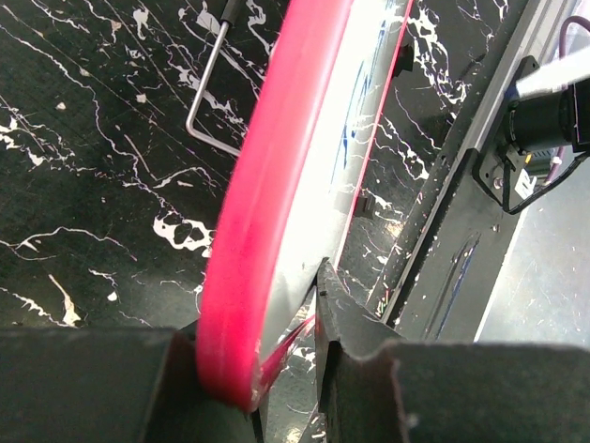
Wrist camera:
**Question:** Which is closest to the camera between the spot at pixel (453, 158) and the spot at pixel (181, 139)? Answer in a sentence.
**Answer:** Out of the spot at pixel (453, 158) and the spot at pixel (181, 139), closest to the camera is the spot at pixel (181, 139).

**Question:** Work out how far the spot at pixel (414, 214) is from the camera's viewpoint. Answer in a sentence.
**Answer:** Seen from the camera, the spot at pixel (414, 214) lies at a depth of 15.2 inches.

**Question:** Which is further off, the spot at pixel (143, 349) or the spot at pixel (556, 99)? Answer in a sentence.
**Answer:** Between the spot at pixel (143, 349) and the spot at pixel (556, 99), the more distant from the lens is the spot at pixel (556, 99).

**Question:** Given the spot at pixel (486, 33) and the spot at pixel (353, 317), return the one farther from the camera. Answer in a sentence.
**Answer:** Of the spot at pixel (486, 33) and the spot at pixel (353, 317), the one with the larger depth is the spot at pixel (486, 33).

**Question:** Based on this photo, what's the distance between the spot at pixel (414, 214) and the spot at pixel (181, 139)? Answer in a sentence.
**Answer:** The straight-line distance between the spot at pixel (414, 214) and the spot at pixel (181, 139) is 9.7 inches.

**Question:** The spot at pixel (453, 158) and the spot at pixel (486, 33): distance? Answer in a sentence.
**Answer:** Measured in 3D, the distance from the spot at pixel (453, 158) to the spot at pixel (486, 33) is 6.5 inches.

